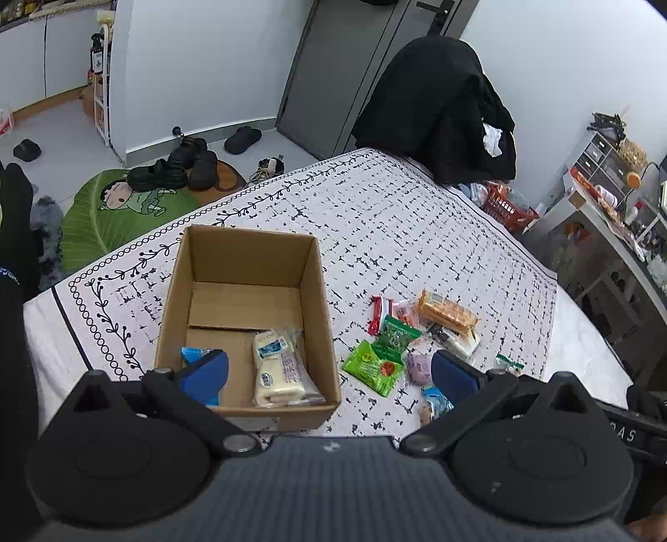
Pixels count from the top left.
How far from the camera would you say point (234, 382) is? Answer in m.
0.314 m.
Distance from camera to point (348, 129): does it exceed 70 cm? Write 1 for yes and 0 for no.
1
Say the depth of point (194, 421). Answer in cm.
6.5 cm.
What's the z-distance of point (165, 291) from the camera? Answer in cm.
36.0 cm.
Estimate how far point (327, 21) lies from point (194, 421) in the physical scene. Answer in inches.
66.8 in.
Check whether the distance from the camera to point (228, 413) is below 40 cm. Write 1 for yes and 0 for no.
1
